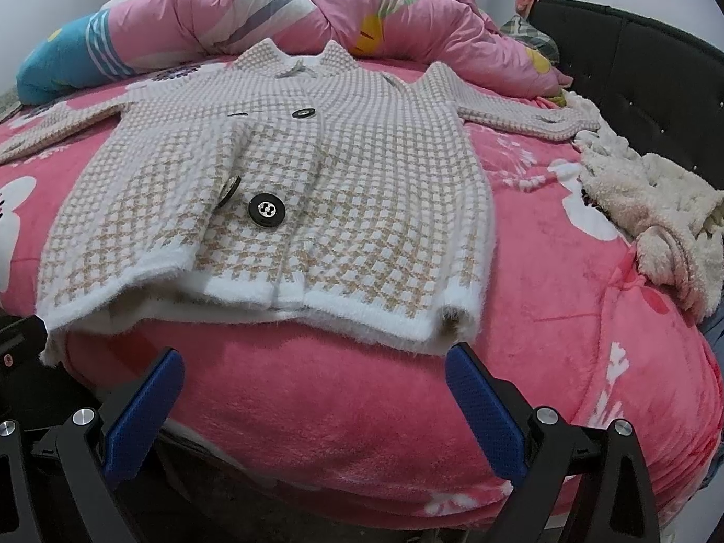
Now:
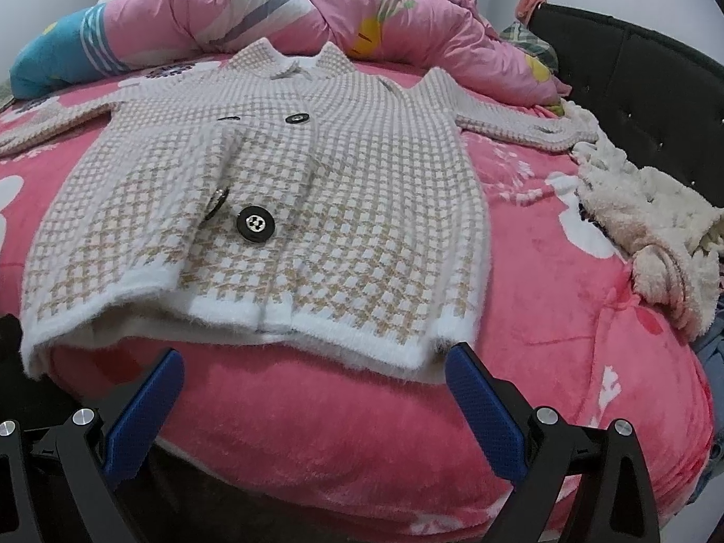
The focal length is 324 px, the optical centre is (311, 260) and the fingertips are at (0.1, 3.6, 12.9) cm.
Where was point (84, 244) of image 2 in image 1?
[100, 233]
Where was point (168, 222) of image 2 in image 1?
[183, 207]
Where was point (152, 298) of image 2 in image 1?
[170, 277]
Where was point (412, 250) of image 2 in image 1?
[418, 231]
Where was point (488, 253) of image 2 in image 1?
[492, 232]
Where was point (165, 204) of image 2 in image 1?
[179, 193]
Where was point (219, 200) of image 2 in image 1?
[232, 188]
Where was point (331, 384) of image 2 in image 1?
[343, 359]
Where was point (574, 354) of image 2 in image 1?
[582, 331]
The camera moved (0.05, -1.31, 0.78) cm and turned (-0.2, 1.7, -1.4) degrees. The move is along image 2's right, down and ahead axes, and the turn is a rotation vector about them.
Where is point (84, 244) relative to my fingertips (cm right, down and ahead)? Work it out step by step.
Match in image 1: (100, 233)
Lens distortion: too large to triangulate
Depth by eye ≈ 18.7 cm
Right of the camera ≈ -16.1 cm
Down from the camera ≈ -1.2 cm
Offset = (right, down, depth) - fingertips = (-16.1, -1.2, 18.7) - (0.1, 3.6, 12.9) = (-16.2, -4.8, 5.8) cm
Between the fingers? no
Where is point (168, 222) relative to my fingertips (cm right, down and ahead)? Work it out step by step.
Match in image 1: (183, 207)
Lens distortion: small
Without the rotation = (183, 207) rotated by (0.2, -1.7, 1.4) degrees = (173, 202)
Disparity in y = 202 - 222 = -20 px
Pixels from centre = 202 - 260 = -58 px
Depth = (focal length · move down - pixels from centre · move ahead) / disparity = (324 · (-1.31) - (-58) · 0.78) / (-20) = (-424.44 - (-45.24)) / (-20) = -379.2 / (-20) = 19.0 cm
Right of the camera ≈ -9.0 cm
Down from the camera ≈ -2.4 cm
Offset = (right, down, depth) - fingertips = (-9.0, -2.4, 19.0) - (0.1, 3.6, 12.9) = (-9.1, -6.0, 6.1) cm
Between the fingers? no
